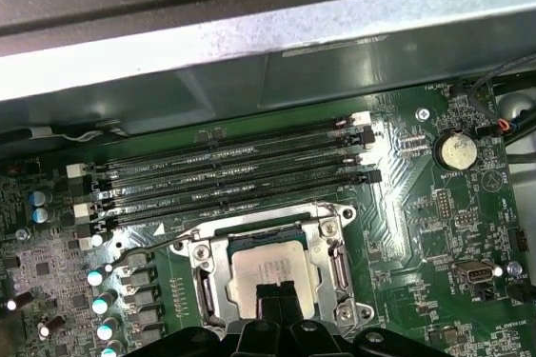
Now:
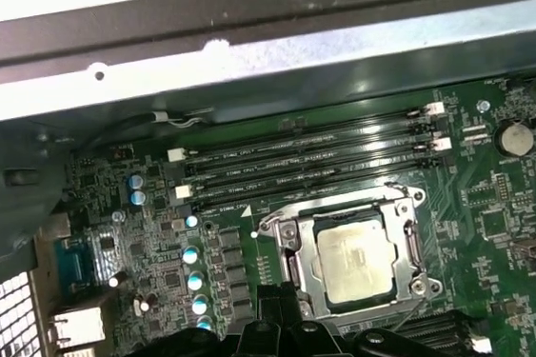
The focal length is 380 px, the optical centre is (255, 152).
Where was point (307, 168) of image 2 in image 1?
[225, 184]
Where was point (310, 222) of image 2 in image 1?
[224, 242]
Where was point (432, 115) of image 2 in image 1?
[361, 126]
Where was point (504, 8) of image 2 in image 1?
[254, 18]
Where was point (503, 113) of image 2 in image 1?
[445, 122]
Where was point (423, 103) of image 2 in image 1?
[351, 112]
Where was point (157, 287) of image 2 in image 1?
[64, 309]
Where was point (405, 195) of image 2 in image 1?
[331, 213]
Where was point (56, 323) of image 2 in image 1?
out of view
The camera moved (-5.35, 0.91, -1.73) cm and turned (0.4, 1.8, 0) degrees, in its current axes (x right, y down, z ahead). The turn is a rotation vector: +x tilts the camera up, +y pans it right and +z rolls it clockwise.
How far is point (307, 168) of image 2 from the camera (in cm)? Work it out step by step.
Match in image 1: (225, 184)
Lens distortion: small
With the camera's turn undone = (225, 184) rotated by (-0.4, -1.8, 0) degrees = (213, 187)
Shift in x = 213 - 307 = -94 px
Pixels from centre = 213 - 255 = -42 px
Depth = (focal length × move right - pixels from centre × move ahead) / shift = (380 × (-5.35) - (-42) × (-1.73)) / (-94) = (-2033 - 72.66) / (-94) = -2105.66 / (-94) = 22.4 cm
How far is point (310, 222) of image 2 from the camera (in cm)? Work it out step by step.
Match in image 1: (224, 242)
Lens distortion: small
With the camera's turn undone = (224, 242) rotated by (-0.4, -1.8, 0) degrees = (212, 245)
Shift in x = 212 - 310 = -98 px
Pixels from centre = 212 - 255 = -43 px
Depth = (focal length × move right - pixels from centre × move ahead) / shift = (380 × (-5.35) - (-43) × (-1.73)) / (-98) = (-2033 - 74.39) / (-98) = -2107.39 / (-98) = 21.5 cm
